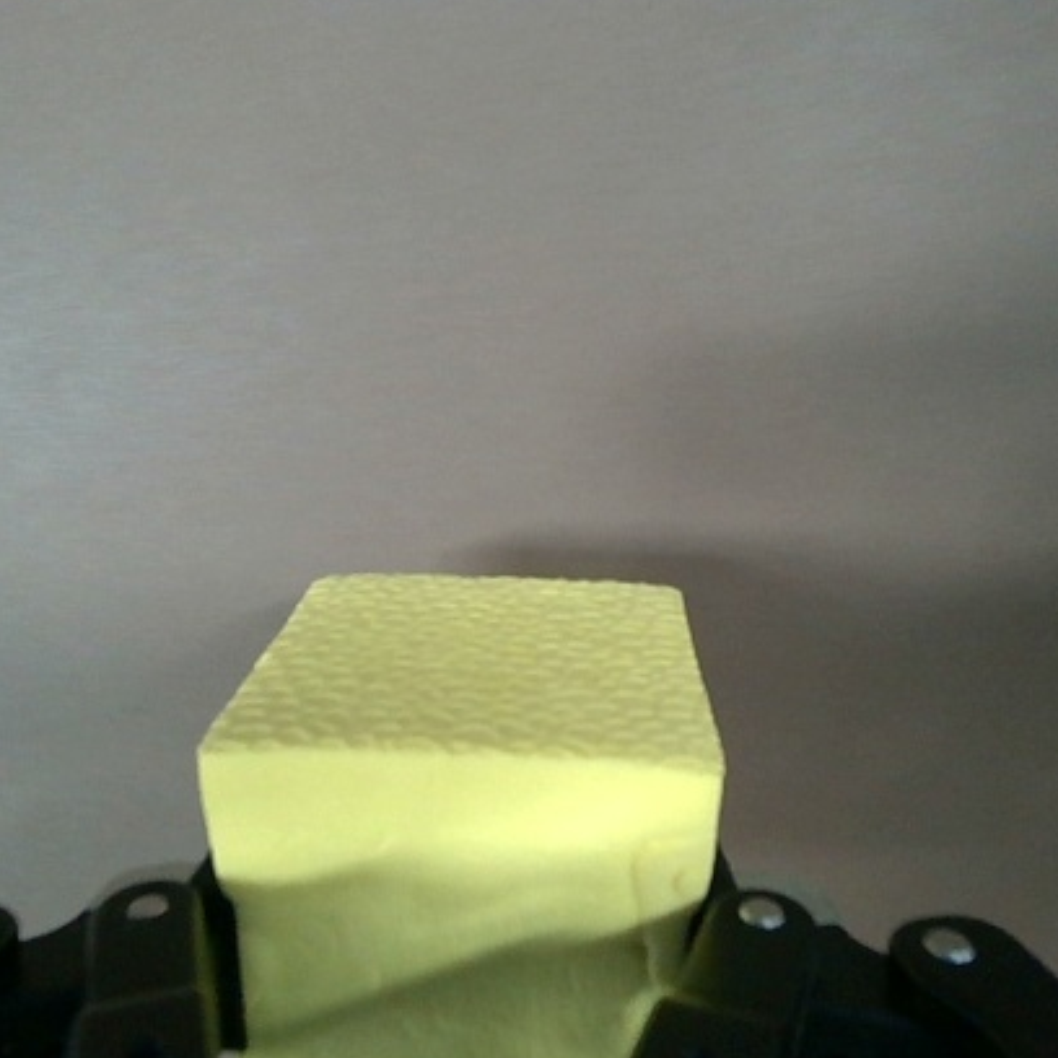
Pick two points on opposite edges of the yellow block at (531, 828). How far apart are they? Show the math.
Real size ≈ 5.8 cm
Edges: (208, 828), (714, 828)
Size in the image = 714 - 208 = 506 px
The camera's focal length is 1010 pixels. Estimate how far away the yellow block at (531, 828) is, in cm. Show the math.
Distance from the camera = focal length × real size / size in the image = 1010 × 5.8 / 506 = 11.6 cm
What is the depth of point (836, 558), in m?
0.203
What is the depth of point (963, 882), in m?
0.210
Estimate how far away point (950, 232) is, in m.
0.195
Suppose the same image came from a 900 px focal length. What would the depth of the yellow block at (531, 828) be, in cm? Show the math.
Distance from the camera = focal length × real size / size in the image = 900 × 5.8 / 506 = 10.3 cm
